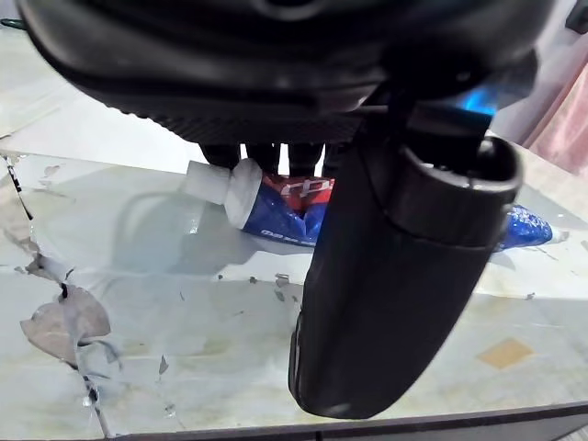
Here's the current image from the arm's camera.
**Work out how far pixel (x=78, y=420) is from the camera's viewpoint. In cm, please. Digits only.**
14

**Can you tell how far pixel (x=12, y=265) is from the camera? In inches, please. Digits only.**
4

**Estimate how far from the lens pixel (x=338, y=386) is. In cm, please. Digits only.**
7

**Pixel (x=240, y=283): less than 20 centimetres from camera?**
Yes.

